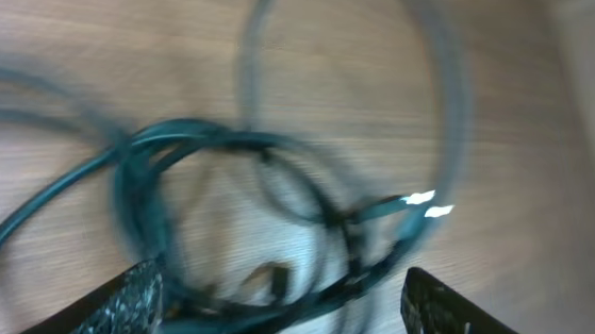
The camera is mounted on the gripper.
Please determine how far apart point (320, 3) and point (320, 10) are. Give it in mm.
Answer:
6 mm
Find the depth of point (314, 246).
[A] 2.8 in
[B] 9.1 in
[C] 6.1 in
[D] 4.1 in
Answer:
B
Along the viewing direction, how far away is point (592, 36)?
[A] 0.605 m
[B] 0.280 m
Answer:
A
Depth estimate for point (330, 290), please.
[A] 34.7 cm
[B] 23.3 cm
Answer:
B
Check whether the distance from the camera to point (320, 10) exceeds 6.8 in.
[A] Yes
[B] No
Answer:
A
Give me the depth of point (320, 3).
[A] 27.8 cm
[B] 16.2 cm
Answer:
A
